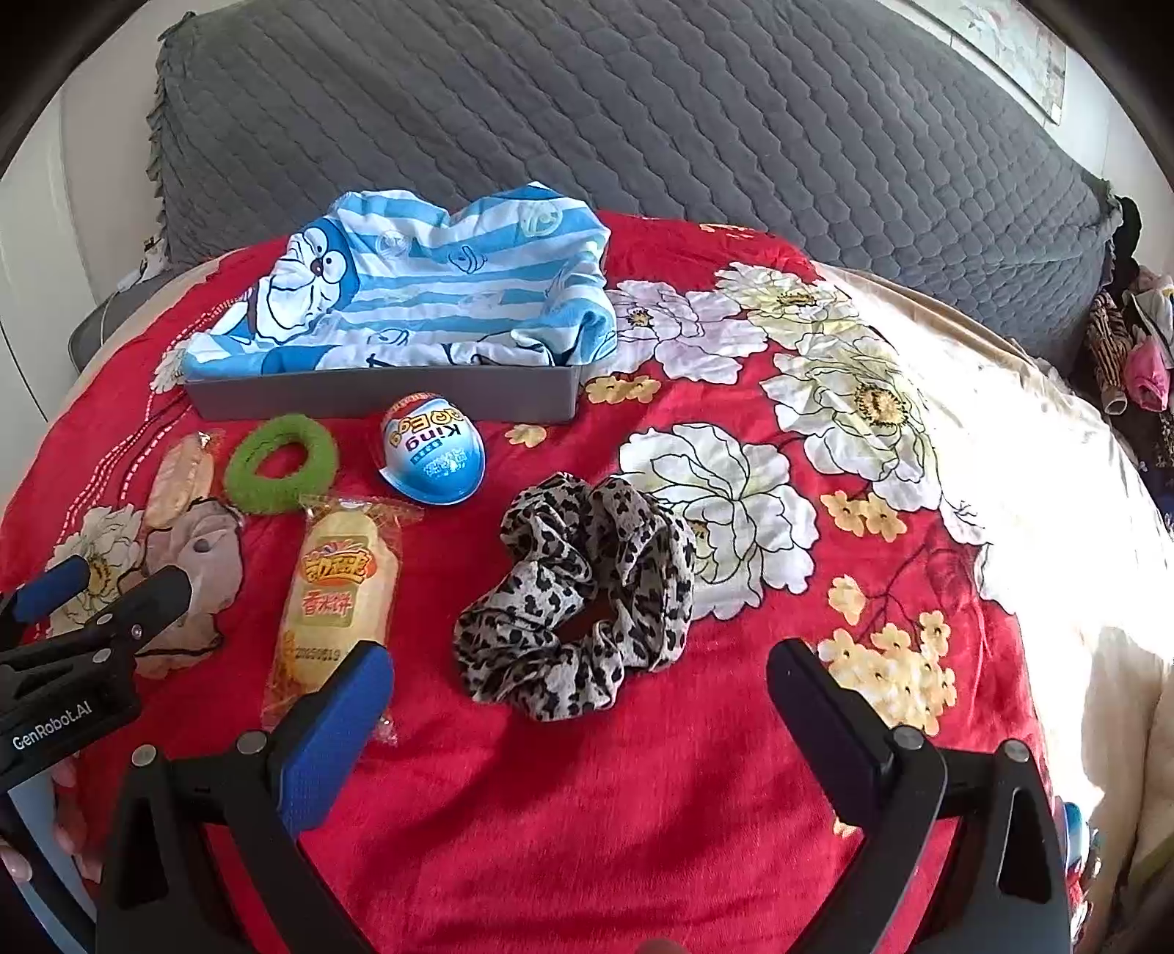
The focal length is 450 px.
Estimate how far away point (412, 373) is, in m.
0.225
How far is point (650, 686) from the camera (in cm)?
15.6
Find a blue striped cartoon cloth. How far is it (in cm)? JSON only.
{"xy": [412, 293], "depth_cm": 34.5}
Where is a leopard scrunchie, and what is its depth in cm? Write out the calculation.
Position in the image: (579, 595)
Endpoints: (533, 718), (636, 486)
Size in the image = √((636 - 533)² + (718 - 486)²) = 254 px
True size ≈ 8.7 cm
Distance = focal length · true size / size in the image = 450 · 8.7 / 254 = 15.4 cm
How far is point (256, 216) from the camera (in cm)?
48.0
